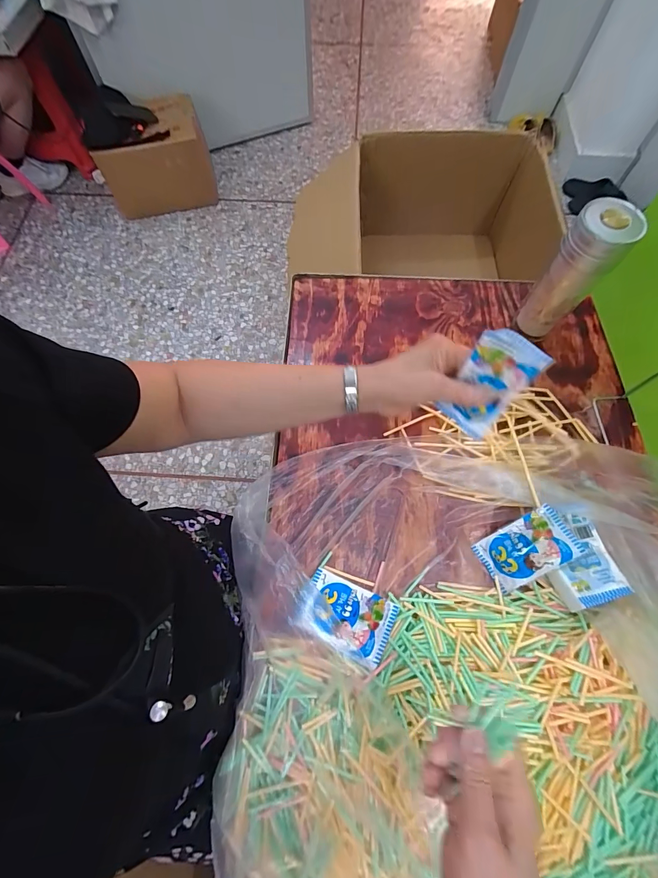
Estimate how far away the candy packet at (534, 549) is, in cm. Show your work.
Edges: (487, 572), (567, 527)
True size ≈ 11.0 cm
Size in the image = sqrt((567 - 487)^2 + (572 - 527)^2) = 92 px
Focal length ≈ 360 px
Depth = focal length * true size / size in the image = 360 * 11.0 / 92 = 43.0 cm
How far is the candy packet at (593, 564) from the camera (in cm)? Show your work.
Edges: (562, 514), (615, 601)
True size ≈ 11.8 cm
Size in the image = sqrt((615 - 562)^2 + (601 - 514)^2) = 102 px
Depth = focal length * true size / size in the image = 360 * 11.8 / 102 = 41.6 cm
